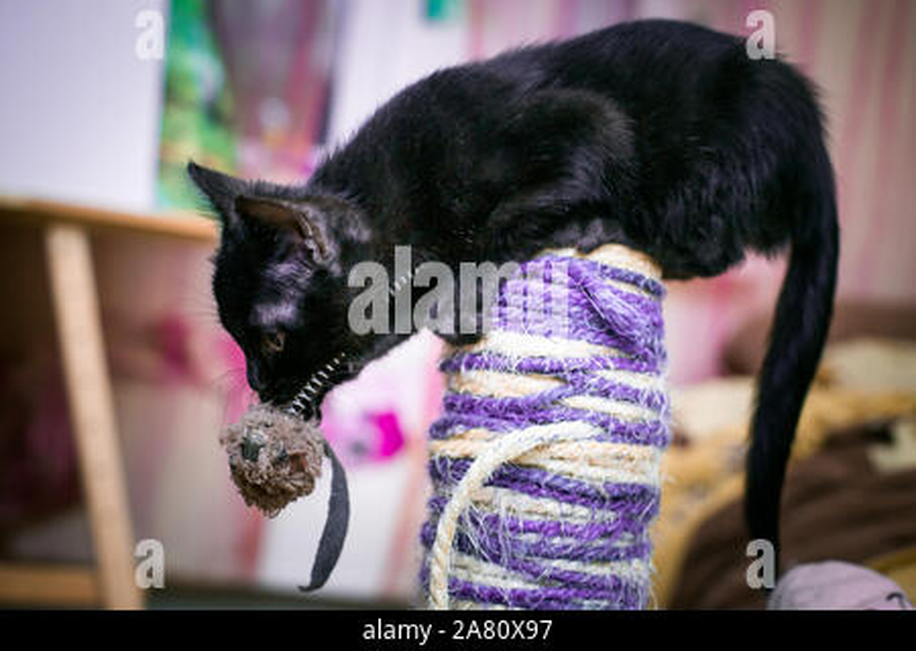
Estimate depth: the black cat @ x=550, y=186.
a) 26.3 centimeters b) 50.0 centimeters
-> b
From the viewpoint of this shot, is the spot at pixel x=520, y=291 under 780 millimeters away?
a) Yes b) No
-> a
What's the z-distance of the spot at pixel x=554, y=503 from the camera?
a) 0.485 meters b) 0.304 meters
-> a
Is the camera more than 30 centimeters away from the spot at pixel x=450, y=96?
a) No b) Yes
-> b
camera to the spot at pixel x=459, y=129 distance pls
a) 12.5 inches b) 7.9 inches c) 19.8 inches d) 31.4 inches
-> c
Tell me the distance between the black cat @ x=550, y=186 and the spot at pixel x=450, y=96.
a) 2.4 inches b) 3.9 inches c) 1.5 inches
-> a
